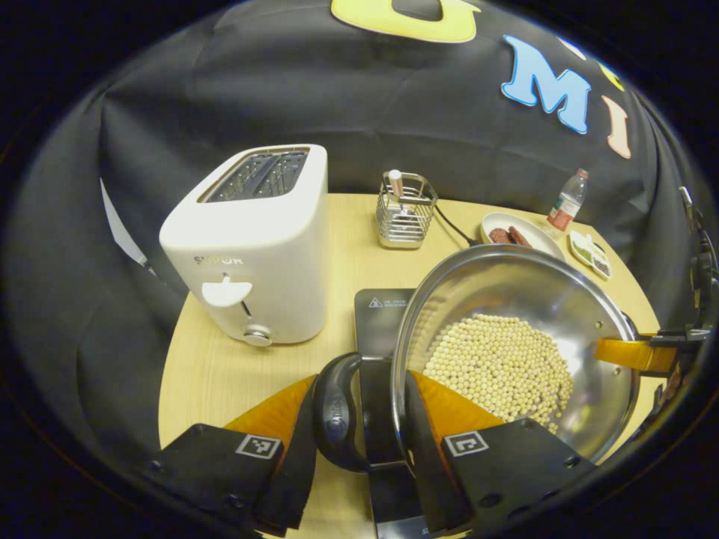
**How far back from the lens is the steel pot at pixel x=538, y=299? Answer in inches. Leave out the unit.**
8.5

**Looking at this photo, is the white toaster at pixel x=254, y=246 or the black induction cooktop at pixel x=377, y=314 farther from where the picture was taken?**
black induction cooktop

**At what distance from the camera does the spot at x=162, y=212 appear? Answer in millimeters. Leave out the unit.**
440

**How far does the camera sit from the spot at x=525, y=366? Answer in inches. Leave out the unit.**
7.2

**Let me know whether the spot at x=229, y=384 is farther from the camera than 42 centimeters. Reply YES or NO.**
NO.

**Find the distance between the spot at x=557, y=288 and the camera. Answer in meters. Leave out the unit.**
0.202

